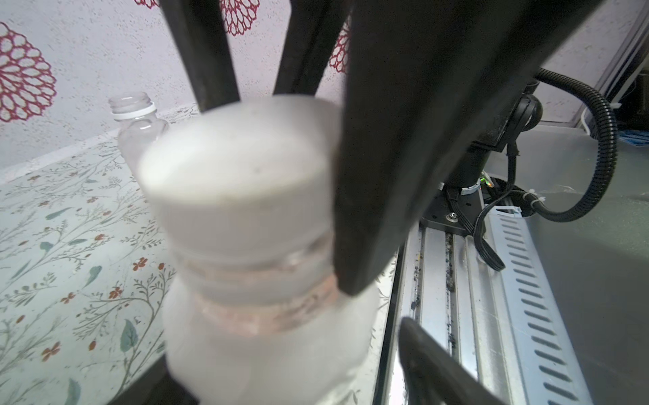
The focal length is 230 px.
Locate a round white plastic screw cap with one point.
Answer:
(239,168)

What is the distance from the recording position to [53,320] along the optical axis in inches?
8.67

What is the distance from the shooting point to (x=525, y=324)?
19.9cm

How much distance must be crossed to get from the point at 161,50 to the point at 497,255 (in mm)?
892

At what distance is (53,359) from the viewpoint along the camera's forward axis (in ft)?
0.64

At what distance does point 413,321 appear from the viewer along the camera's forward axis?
8.6 centimetres

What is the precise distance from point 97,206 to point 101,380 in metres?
0.27

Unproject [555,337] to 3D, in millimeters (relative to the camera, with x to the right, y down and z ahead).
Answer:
(208, 108, 190)

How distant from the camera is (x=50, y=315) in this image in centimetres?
22.4

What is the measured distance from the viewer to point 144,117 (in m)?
0.24

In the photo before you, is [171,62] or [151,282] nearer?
[151,282]

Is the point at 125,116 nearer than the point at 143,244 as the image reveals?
Yes

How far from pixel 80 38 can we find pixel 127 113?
1.677 ft

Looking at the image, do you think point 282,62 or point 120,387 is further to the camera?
point 120,387

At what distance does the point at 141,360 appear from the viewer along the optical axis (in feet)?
0.63

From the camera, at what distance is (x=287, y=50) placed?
68 millimetres

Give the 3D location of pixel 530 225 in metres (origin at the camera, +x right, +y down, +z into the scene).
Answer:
(0.274, 0.030, 0.279)

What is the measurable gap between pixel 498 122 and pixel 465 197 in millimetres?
96
